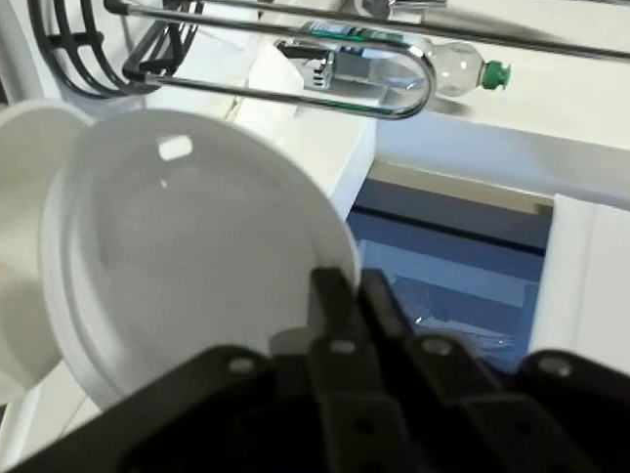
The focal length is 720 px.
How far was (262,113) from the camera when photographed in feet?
2.213

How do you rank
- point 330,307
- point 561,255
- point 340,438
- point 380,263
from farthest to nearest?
point 380,263 → point 561,255 → point 330,307 → point 340,438

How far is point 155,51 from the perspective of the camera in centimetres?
49.6

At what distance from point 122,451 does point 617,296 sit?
0.725 meters

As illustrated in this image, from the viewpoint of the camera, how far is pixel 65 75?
0.399 meters

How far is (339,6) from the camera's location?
904 mm

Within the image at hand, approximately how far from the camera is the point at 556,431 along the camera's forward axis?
102mm

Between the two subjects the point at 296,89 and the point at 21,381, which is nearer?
the point at 21,381

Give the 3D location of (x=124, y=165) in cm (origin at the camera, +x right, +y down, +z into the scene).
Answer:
(-5.2, -1.9, 19.0)

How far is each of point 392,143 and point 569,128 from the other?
0.611ft

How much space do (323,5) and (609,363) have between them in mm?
495

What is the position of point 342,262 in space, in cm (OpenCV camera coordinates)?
(0.6, 0.6, 17.2)

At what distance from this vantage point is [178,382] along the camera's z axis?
11.2 cm

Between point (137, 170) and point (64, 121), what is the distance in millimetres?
29

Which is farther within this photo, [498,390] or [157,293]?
[157,293]

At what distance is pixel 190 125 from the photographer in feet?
0.616

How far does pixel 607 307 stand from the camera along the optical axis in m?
0.736
